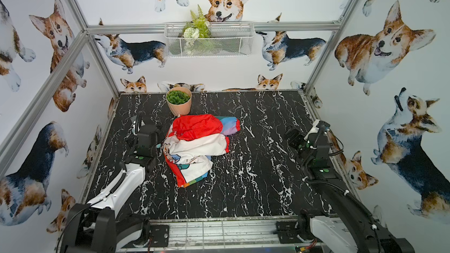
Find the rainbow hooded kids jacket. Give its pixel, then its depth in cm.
(192, 140), 92.3 cm
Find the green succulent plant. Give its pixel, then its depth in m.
(175, 97), 1.042 m
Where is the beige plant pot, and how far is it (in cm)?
(178, 110), 105.4 cm
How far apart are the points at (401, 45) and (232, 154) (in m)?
0.755
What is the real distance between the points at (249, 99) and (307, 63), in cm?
38.3
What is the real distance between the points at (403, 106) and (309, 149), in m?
0.374
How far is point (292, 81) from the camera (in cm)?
124.3
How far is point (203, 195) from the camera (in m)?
0.847
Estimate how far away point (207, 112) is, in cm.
114.4
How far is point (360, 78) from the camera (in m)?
0.877
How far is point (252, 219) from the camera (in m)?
0.807
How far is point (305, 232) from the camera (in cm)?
68.2
